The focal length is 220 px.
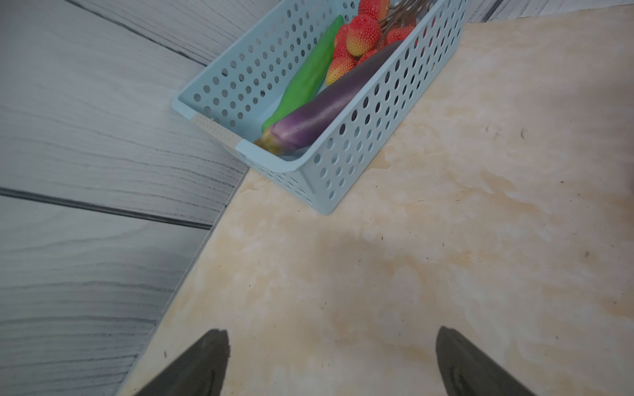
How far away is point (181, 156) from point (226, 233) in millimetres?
101

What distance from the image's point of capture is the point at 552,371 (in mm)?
123

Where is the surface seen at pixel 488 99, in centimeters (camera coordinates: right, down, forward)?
(16.4, -10.1, 22.0)

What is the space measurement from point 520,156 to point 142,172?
1.140 ft

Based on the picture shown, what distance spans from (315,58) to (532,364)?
32.8cm

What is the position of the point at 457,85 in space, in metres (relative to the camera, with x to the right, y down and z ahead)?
(0.144, -0.124, 0.238)

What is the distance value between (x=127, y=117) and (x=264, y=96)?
0.145 m

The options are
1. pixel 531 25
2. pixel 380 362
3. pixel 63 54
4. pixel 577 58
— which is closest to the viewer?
pixel 380 362

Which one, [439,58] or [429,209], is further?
[439,58]

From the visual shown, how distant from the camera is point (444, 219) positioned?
0.582 feet

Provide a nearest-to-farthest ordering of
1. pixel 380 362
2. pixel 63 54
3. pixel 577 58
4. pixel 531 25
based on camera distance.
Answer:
pixel 380 362 → pixel 63 54 → pixel 577 58 → pixel 531 25

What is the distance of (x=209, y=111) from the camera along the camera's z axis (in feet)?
0.804

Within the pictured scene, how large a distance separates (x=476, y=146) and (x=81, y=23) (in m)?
0.337

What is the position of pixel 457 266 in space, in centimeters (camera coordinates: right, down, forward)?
(9.7, 3.9, 16.0)

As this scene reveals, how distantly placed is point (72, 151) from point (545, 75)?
0.427 metres

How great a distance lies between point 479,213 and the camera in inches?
6.78

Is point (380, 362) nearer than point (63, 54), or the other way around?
point (380, 362)

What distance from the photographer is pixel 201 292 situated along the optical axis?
20.8 centimetres

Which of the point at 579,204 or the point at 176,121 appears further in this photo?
the point at 176,121

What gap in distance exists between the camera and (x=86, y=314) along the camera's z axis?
0.202m

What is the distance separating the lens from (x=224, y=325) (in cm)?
18.7

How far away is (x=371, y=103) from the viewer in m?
0.167

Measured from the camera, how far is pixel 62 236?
0.594 ft
